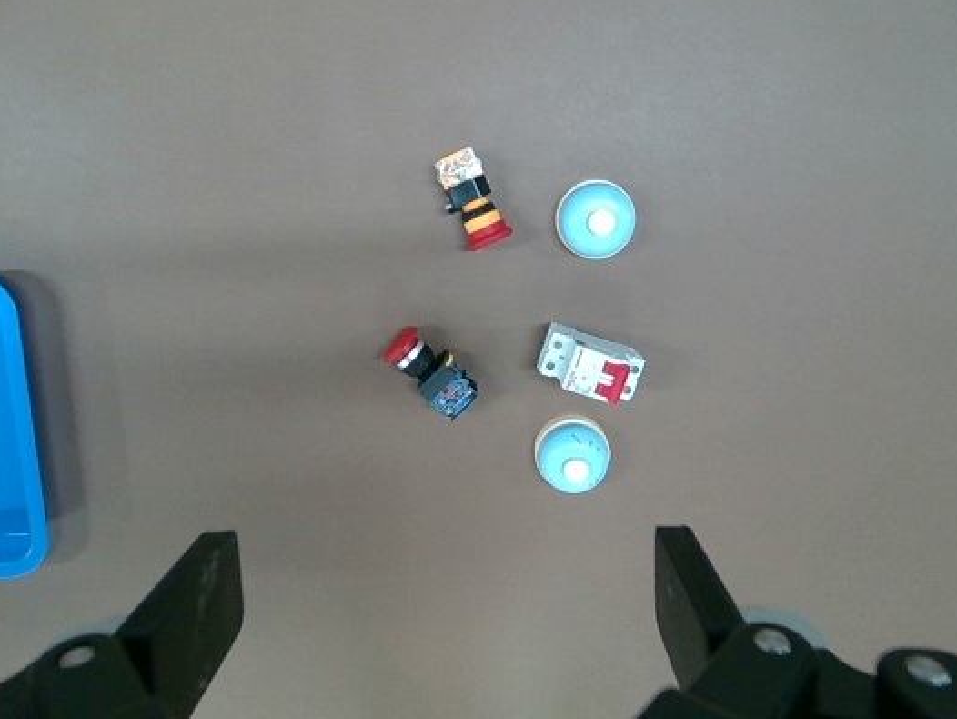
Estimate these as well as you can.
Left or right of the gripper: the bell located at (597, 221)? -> right
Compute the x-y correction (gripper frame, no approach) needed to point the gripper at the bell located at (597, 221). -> right: 9.4 centimeters and up: 6.4 centimeters
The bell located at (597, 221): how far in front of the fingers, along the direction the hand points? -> approximately 38.3 centimeters
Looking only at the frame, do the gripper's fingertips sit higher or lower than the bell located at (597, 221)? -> lower
